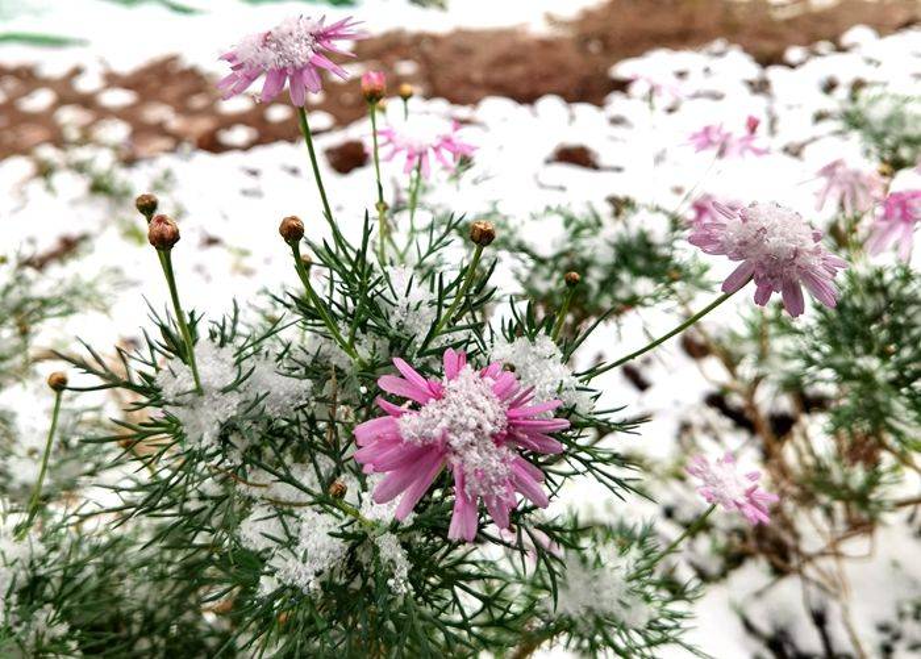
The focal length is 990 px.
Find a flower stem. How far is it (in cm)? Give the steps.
Location: (379, 188)
Edges: (373, 103), (383, 265)
Apparent size = sqrt((383 - 373)^2 + (265 - 103)^2) = 162 px
True size ≈ 5.0 cm
Depth = focal length * true size / apparent size = 990 * 5.0 / 162 = 30.6 cm
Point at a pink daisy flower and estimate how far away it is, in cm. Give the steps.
Location: (458, 439)
Edges: (355, 437), (561, 445)
Apparent size = sqrt((561 - 355)^2 + (445 - 437)^2) = 206 px
True size ≈ 4.7 cm
Depth = focal length * true size / apparent size = 990 * 4.7 / 206 = 22.6 cm
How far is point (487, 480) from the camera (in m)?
0.223
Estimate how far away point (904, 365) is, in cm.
40.4
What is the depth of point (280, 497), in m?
0.285
